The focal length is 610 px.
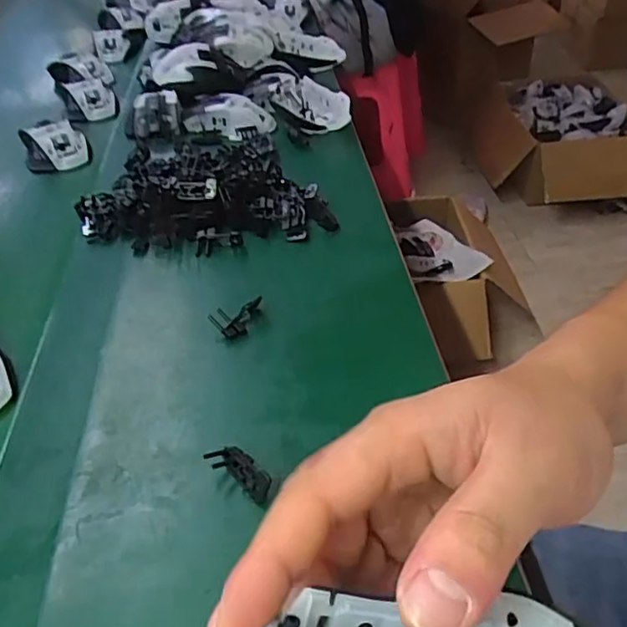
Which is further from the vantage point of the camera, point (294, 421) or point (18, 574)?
point (294, 421)

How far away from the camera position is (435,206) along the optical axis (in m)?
1.516

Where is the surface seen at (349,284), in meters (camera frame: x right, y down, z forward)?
(0.030, -0.024, 0.515)

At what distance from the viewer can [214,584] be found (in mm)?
323

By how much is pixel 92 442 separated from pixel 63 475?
0.027 meters

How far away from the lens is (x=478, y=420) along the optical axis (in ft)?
0.678

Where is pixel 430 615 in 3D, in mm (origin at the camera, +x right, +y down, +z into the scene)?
(32, 82, 165)

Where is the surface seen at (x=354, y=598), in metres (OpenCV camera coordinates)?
(0.012, 0.082, 0.174)

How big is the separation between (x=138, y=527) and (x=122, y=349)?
0.148 meters

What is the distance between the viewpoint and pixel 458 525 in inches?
6.99

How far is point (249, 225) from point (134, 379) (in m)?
0.197

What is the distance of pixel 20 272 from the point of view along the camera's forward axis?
3.863 feet

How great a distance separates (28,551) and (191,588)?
0.093 metres

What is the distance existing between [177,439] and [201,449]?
0.063 feet

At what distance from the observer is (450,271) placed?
1343mm

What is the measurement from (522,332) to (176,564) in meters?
1.217

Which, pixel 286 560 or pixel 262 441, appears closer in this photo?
pixel 286 560

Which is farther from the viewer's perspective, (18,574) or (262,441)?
(262,441)

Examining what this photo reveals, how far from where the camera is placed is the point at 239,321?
18.39 inches

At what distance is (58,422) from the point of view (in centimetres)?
40.0

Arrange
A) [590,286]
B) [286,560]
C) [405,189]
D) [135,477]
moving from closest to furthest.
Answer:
[286,560] < [135,477] < [590,286] < [405,189]

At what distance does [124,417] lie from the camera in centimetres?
40.3

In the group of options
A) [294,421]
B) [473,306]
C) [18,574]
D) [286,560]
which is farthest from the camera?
[473,306]
